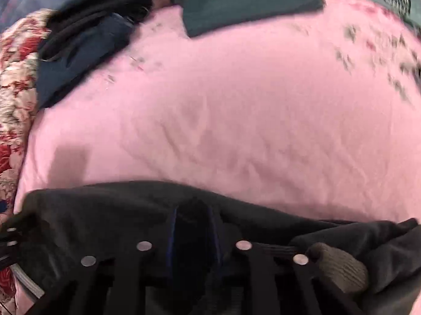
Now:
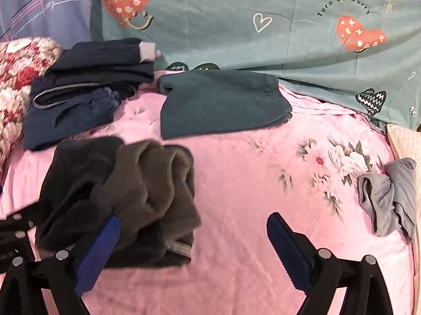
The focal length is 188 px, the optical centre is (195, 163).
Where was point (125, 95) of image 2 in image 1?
[137, 18]
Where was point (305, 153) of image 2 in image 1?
[354, 36]
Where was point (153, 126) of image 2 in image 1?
[177, 31]
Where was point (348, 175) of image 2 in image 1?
[403, 64]
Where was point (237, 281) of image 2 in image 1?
[326, 179]
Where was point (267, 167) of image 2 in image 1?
[319, 46]
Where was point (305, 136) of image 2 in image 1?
[347, 21]
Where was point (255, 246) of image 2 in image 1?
[337, 129]
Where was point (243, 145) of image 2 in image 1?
[284, 28]
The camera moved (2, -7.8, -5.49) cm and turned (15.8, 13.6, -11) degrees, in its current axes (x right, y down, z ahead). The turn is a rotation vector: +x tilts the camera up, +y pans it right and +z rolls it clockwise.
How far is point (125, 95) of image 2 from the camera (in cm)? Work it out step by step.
Same point in image 1: (137, 18)
Lens distortion: too large to triangulate
Depth ≈ 36.2 cm
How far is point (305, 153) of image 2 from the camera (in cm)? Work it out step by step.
Same point in image 1: (354, 36)
Lens distortion: too large to triangulate
Depth ≈ 32.0 cm
